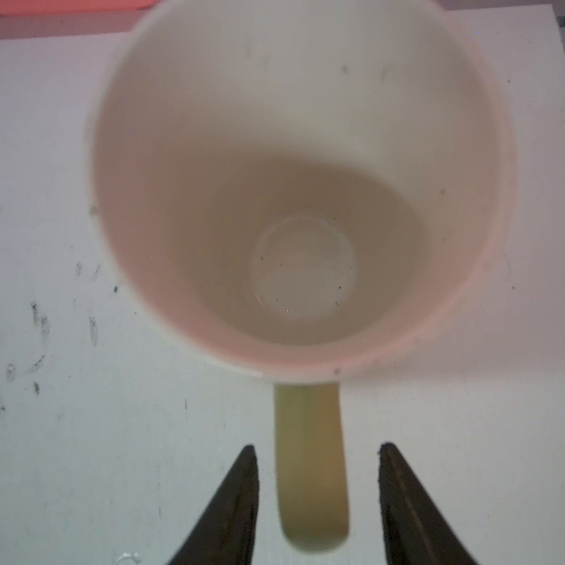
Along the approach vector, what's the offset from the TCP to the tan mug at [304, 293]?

3.1 in.

